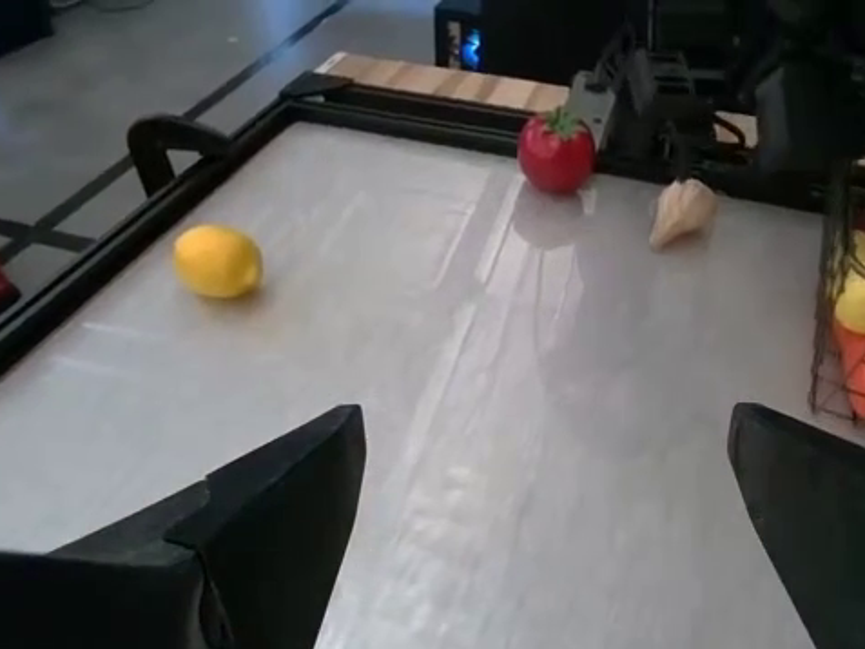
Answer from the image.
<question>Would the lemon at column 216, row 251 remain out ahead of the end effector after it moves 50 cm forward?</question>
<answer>No.</answer>
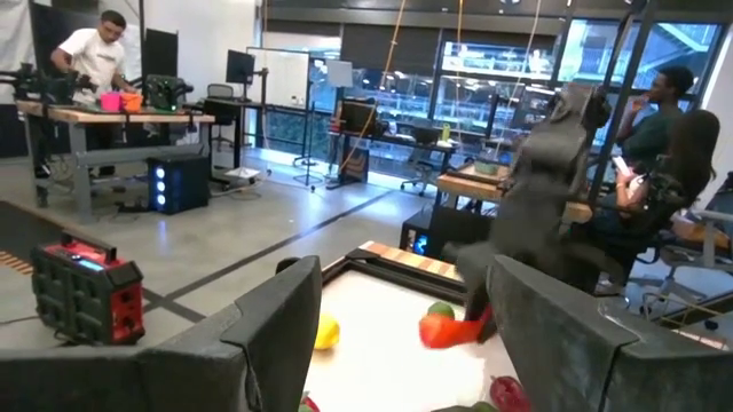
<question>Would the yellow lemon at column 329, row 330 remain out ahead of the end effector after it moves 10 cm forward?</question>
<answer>Yes.</answer>
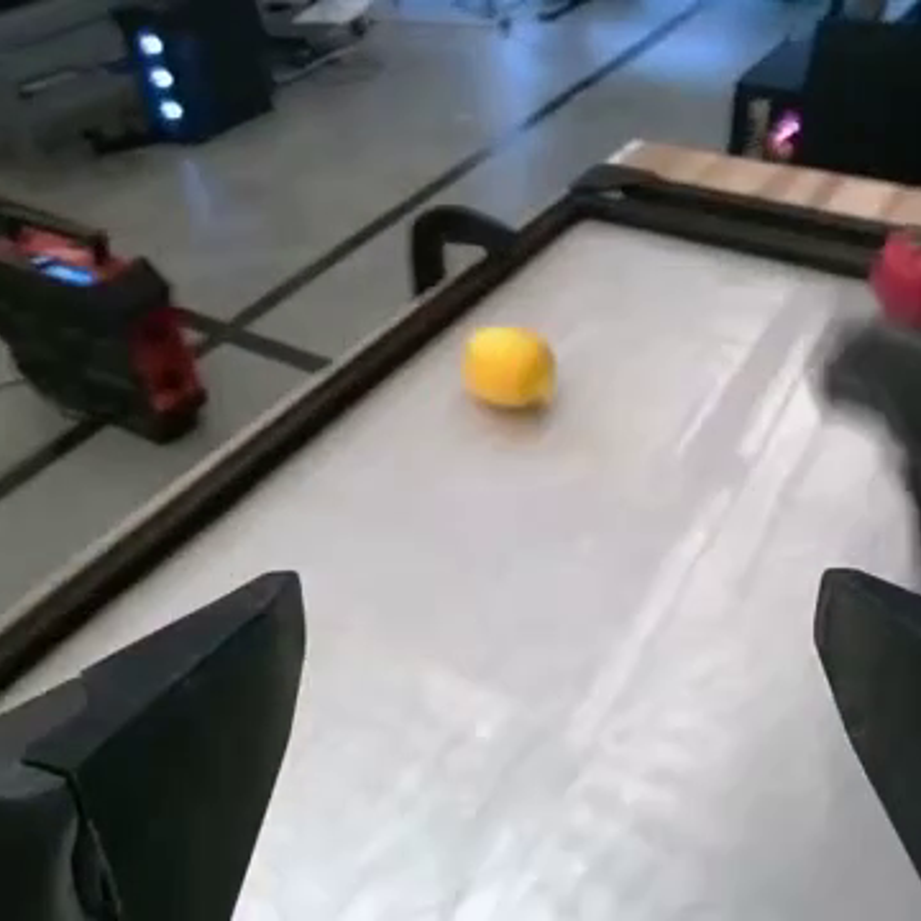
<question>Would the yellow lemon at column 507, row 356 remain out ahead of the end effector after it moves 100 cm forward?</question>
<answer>No.</answer>
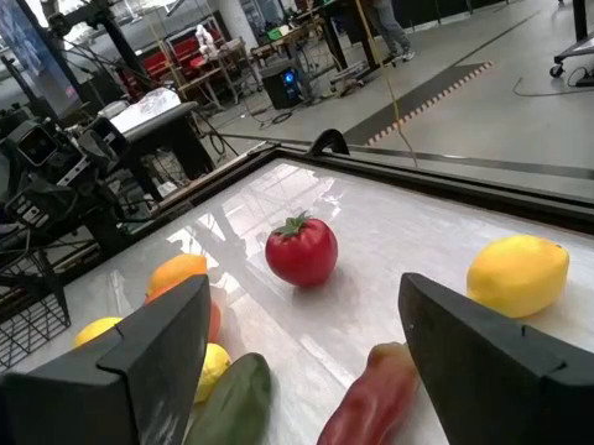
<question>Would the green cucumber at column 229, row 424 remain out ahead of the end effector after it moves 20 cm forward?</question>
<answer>No.</answer>
